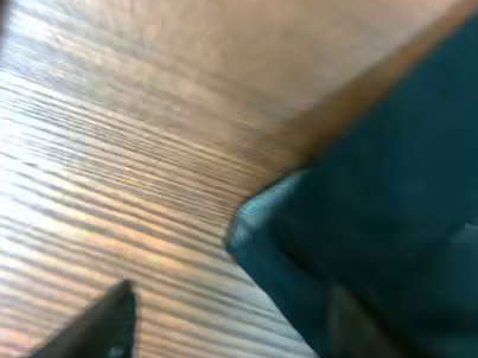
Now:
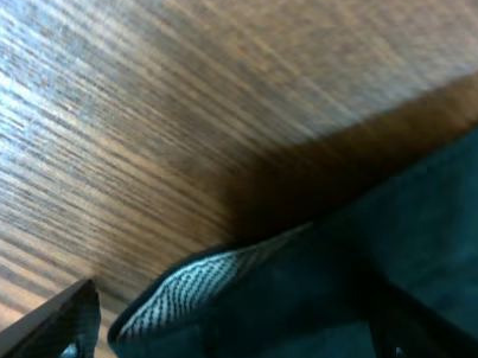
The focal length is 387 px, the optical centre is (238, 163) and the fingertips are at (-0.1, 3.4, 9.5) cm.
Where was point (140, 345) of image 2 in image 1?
[244, 250]
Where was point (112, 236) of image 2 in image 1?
[204, 197]
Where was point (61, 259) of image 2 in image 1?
[175, 216]
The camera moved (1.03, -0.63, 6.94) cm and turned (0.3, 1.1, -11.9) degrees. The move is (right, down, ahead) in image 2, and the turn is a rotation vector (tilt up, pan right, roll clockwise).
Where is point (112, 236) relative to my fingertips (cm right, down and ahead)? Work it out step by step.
Match in image 1: (204, 197)
Lens distortion: small
Without the rotation = (204, 197) rotated by (-0.3, -1.1, 11.9) degrees = (190, 191)
Shift in x = 190 - 112 = 78 px
Pixels from centre = 190 - 238 = -48 px
Depth = (focal length × move right - pixels from centre × move ahead) / shift = (387 × 1.03 - (-48) × 6.94) / 78 = (398.61 - (-333.12)) / 78 = 731.73 / 78 = 9.4 cm
Right of the camera = (x - centre x) × depth / focal length = (112 - 238) × 9.4 / 387 = -3.1 cm
Down from the camera = (y - centre y) × depth / focal length = (236 - 163) × 9.4 / 387 = 1.8 cm
From the fingertips = (right, down, depth) - fingertips = (-3.1, 1.8, 9.4) - (-0.1, 3.4, 9.5) = (-3.0, -1.6, -0.1) cm
Between the fingers? maybe
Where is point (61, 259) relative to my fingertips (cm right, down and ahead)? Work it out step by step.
Match in image 1: (175, 216)
Lens distortion: small
Without the rotation = (175, 216) rotated by (-0.3, -1.1, 11.9) degrees = (158, 203)
Shift in x = 158 - 61 = 97 px
Pixels from centre = 158 - 238 = -80 px
Depth = (focal length × move right - pixels from centre × move ahead) / shift = (387 × 1.03 - (-80) × 6.94) / 97 = (398.61 - (-555.2)) / 97 = 953.81 / 97 = 9.8 cm
Right of the camera = (x - centre x) × depth / focal length = (61 - 238) × 9.8 / 387 = -4.5 cm
Down from the camera = (y - centre y) × depth / focal length = (259 - 163) × 9.8 / 387 = 2.4 cm
From the fingertips = (right, down, depth) - fingertips = (-4.5, 2.4, 9.8) - (-0.1, 3.4, 9.5) = (-4.4, -1.0, 0.3) cm
Between the fingers? maybe
